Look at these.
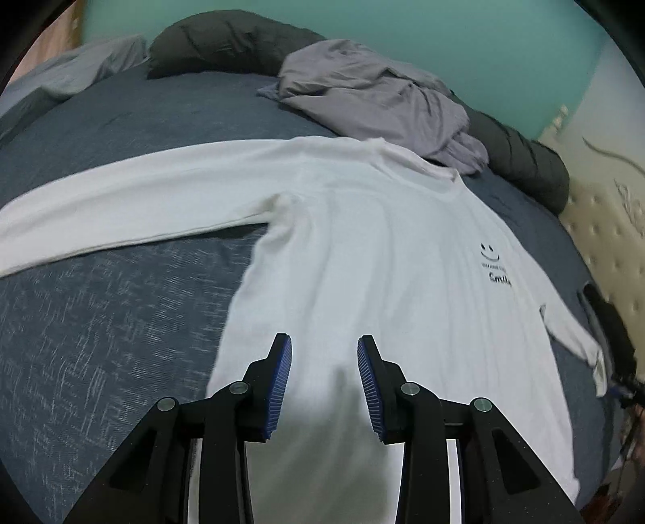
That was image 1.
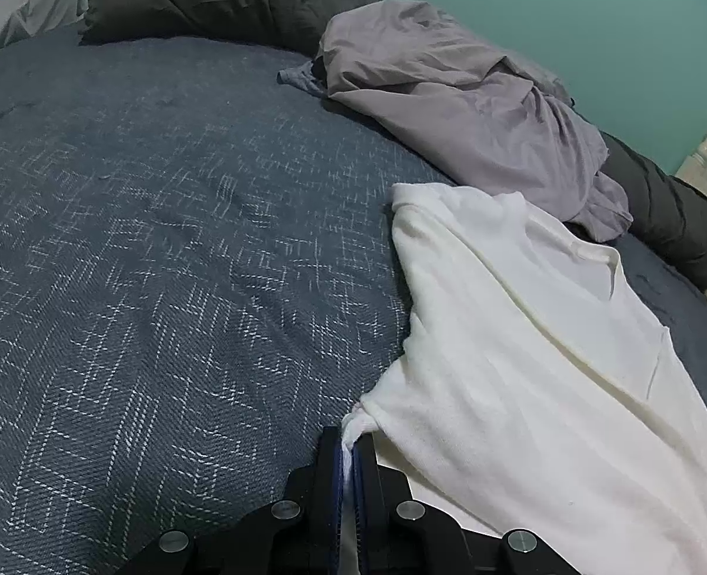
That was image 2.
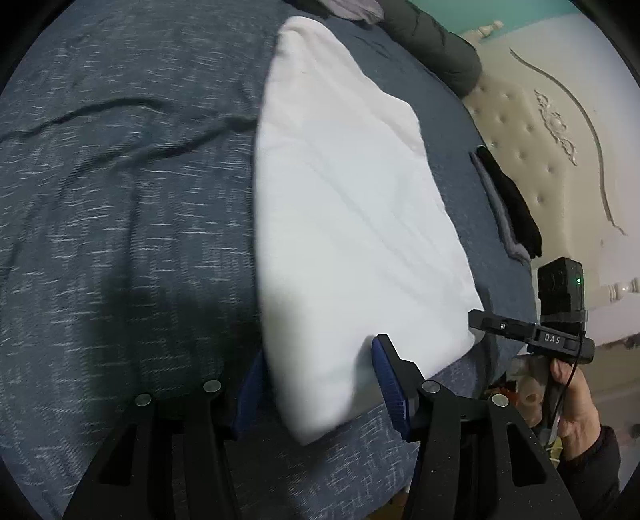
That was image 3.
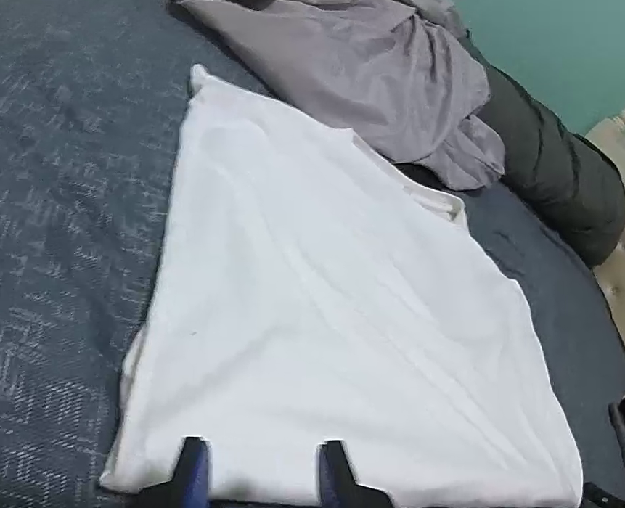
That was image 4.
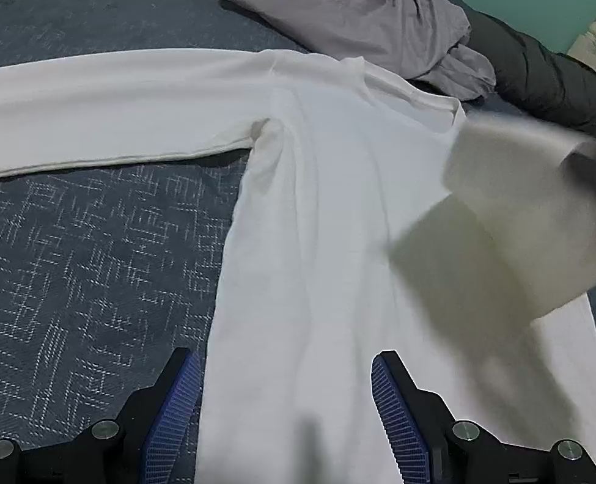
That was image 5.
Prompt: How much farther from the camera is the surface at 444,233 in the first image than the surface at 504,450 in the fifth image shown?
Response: 227mm

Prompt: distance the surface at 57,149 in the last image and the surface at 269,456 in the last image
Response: 205mm

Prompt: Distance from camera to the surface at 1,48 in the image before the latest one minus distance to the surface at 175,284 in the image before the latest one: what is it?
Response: 32mm

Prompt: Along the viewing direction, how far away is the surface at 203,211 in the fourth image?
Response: 233mm

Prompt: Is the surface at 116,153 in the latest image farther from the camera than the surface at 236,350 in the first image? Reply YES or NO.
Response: YES

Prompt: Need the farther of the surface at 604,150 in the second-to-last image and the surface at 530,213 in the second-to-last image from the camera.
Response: the surface at 604,150 in the second-to-last image

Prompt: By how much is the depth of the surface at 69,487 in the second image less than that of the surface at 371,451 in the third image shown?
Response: 67mm

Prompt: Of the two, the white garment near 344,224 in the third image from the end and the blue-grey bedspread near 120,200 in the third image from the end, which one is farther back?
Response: the white garment

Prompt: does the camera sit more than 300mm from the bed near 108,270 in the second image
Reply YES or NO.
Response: NO

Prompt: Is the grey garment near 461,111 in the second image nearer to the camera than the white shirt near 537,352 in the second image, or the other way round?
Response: the white shirt

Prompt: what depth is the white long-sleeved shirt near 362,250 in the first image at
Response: 225mm

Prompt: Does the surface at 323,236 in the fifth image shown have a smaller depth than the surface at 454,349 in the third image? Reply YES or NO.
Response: NO

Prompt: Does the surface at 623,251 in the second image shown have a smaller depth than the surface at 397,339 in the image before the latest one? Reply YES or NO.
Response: NO

